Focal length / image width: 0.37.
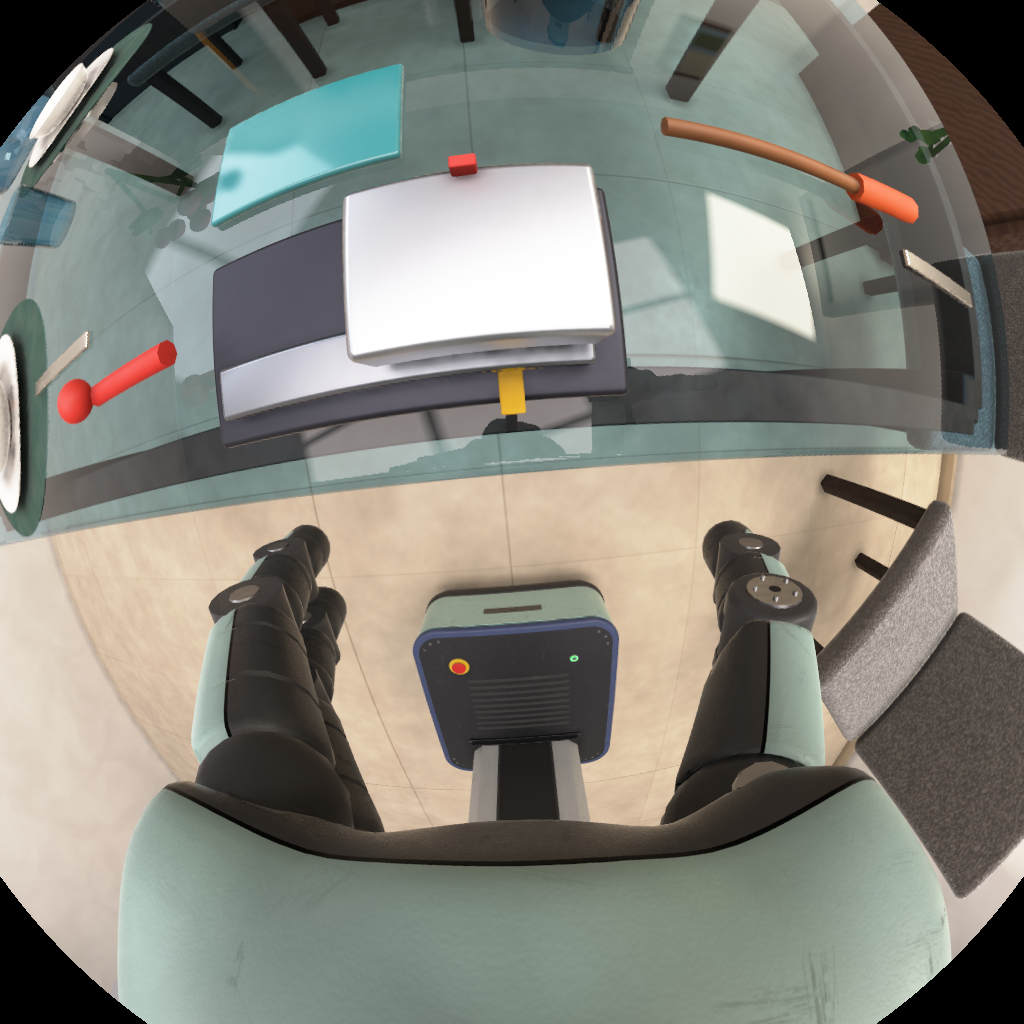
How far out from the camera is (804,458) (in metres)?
0.951

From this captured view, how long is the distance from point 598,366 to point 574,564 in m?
0.905

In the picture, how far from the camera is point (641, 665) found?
1150 millimetres

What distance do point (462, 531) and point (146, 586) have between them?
1.504m

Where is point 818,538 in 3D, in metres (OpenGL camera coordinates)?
(1.080, -0.093, -1.028)

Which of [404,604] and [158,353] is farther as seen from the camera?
[404,604]

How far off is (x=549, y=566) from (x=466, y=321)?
95.7cm

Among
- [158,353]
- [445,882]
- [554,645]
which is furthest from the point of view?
[554,645]

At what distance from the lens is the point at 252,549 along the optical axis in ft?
3.388

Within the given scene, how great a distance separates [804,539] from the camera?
1028 mm

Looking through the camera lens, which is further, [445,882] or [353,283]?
[353,283]

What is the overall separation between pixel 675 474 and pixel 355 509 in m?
0.890

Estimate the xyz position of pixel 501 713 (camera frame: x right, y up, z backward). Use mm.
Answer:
(-27, -517, -879)

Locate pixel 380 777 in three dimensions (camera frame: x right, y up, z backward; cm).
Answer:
(-59.4, -119.9, -134.7)

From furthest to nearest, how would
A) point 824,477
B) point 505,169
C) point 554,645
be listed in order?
point 824,477
point 554,645
point 505,169

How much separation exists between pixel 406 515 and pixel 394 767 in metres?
1.155

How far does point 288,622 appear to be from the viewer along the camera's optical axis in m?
0.079

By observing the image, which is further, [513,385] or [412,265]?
[513,385]

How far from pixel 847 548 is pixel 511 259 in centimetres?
159.9

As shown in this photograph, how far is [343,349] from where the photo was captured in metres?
0.155

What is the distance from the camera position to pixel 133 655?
122.5cm

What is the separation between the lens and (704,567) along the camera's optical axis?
1049 mm

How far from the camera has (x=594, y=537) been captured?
102.0 centimetres
